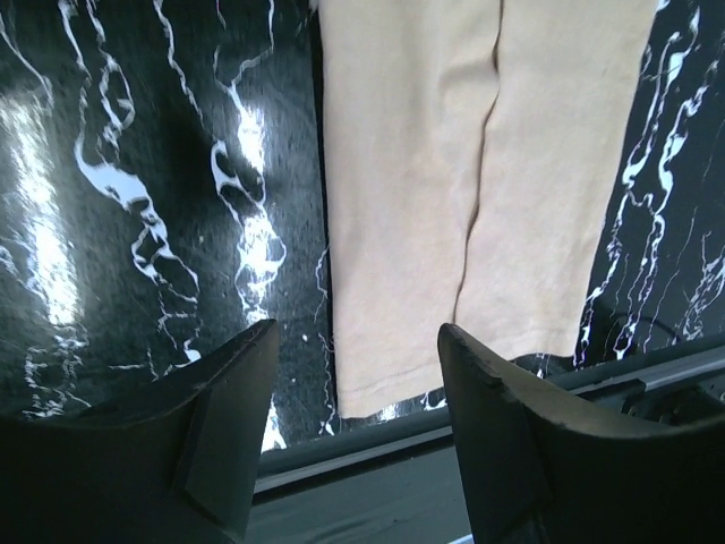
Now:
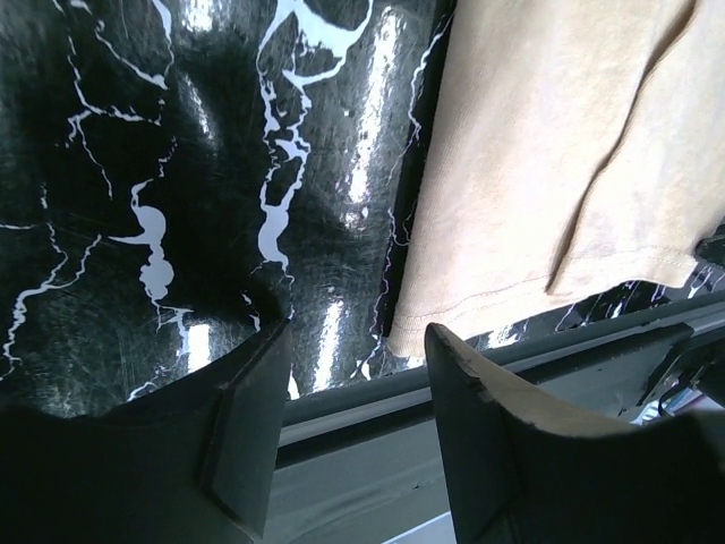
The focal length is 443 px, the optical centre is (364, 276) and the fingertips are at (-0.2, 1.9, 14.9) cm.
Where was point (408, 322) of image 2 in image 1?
[344, 395]
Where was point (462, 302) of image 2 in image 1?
[380, 380]
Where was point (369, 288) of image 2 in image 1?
[318, 377]
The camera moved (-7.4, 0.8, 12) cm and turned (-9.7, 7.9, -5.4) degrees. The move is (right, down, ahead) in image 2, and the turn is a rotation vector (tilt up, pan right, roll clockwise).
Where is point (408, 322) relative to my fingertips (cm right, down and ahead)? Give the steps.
Same point in image 1: (344, 395)
Lens distortion: small
Corrected for the turn = (344, 395) rotated by (9.7, -7.9, 5.4) degrees = (276, 313)
Shift in x = 276 − 408 = -132 px
Pixels from centre = 276 − 364 = -88 px
Depth = (focal length × move right − pixels from centre × move ahead) / shift = (443 × (-7.4) − (-88) × 12) / (-132) = (-3278.2 − (-1056)) / (-132) = -2222.2 / (-132) = 16.8 cm
Right of the camera = (x − centre x) × depth / focal length = (408 − 364) × 16.8 / 443 = 1.7 cm
Down from the camera = (y − centre y) × depth / focal length = (322 − 276) × 16.8 / 443 = 1.7 cm
Offset = (right, down, depth) − fingertips = (1.7, 1.7, 16.8) − (-0.2, 1.9, 14.9) = (1.9, -0.2, 1.9) cm
Between the fingers? maybe
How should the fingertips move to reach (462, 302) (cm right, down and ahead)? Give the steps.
Same point in image 1: (380, 380)
Lens distortion: small
Corrected for the turn = (380, 380) rotated by (9.7, -7.9, 5.4) degrees = (313, 302)
Shift in x = 313 − 462 = -149 px
Pixels from centre = 313 − 364 = -51 px
Depth = (focal length × move right − pixels from centre × move ahead) / shift = (443 × (-7.4) − (-51) × 12) / (-149) = (-3278.2 − (-612)) / (-149) = -2666.2 / (-149) = 17.9 cm
Right of the camera = (x − centre x) × depth / focal length = (462 − 364) × 17.9 / 443 = 4.0 cm
Down from the camera = (y − centre y) × depth / focal length = (302 − 276) × 17.9 / 443 = 1.1 cm
Offset = (right, down, depth) − fingertips = (4.0, 1.1, 17.9) − (-0.2, 1.9, 14.9) = (4.2, -0.8, 3.0) cm
Between the fingers? no
